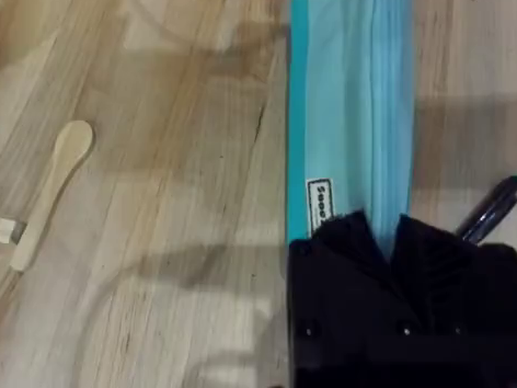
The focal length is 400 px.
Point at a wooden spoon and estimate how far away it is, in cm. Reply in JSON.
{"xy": [73, 140], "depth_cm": 29.0}
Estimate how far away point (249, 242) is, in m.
0.275
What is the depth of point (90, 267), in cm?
27.1
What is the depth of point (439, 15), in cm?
32.2
